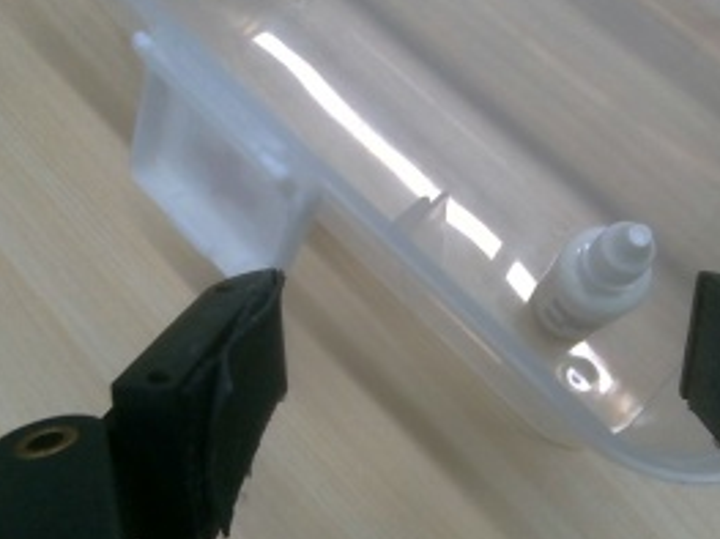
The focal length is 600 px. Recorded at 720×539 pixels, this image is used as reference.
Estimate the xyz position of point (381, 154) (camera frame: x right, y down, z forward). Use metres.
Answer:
(0.010, -0.050, 0.261)

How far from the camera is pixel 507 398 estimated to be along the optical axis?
227mm

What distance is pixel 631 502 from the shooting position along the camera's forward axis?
0.695ft

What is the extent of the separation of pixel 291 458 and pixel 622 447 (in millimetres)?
126

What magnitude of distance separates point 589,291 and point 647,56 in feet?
0.478

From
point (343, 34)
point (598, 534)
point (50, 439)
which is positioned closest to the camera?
point (50, 439)

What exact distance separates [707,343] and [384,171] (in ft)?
0.604

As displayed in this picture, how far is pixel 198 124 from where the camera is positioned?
18.3cm

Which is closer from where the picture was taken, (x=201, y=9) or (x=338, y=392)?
(x=338, y=392)

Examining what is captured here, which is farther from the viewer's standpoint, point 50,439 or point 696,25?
point 696,25

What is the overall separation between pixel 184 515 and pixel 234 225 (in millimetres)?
134

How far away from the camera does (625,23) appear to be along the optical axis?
10.39 inches

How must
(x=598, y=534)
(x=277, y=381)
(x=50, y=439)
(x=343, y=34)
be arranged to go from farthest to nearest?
(x=343, y=34)
(x=598, y=534)
(x=277, y=381)
(x=50, y=439)

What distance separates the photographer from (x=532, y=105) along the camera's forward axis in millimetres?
259

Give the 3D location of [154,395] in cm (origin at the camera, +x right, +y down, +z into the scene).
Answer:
(-2.2, 1.4, 6.8)

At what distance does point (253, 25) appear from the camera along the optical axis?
28.7 cm

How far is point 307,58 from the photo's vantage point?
0.915 ft

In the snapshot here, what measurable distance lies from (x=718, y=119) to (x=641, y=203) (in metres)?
0.055

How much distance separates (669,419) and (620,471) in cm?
2.8

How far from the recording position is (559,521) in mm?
213

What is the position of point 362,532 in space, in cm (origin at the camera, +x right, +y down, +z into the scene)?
(0.2, 9.7, 22.2)

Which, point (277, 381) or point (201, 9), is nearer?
point (277, 381)

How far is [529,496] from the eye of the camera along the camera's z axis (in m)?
0.217
